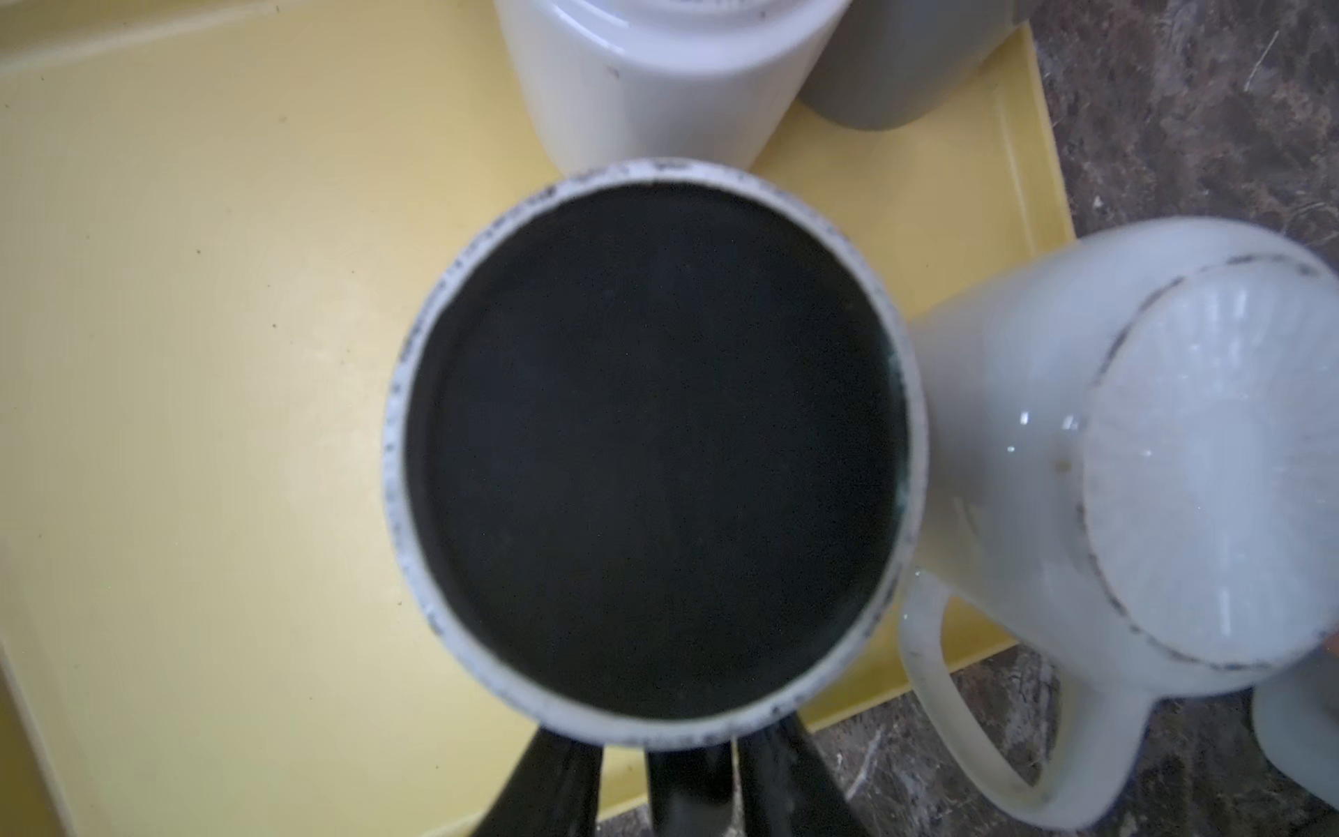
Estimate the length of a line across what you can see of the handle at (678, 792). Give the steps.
Real size: about 1.3 cm
Endpoints: (648, 794), (733, 789)
Size in the image = sqrt((733 - 648)^2 + (794 - 789)^2) = 85 px
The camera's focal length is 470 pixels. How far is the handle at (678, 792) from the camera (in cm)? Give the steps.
Depth = focal length * real size / size in the image = 470 * 1.3 / 85 = 7.2 cm
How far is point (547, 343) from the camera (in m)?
0.065
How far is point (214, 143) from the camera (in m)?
0.144
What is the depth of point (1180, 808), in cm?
20.0
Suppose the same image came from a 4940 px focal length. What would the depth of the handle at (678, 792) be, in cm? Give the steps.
Depth = focal length * real size / size in the image = 4940 * 1.3 / 85 = 75.6 cm
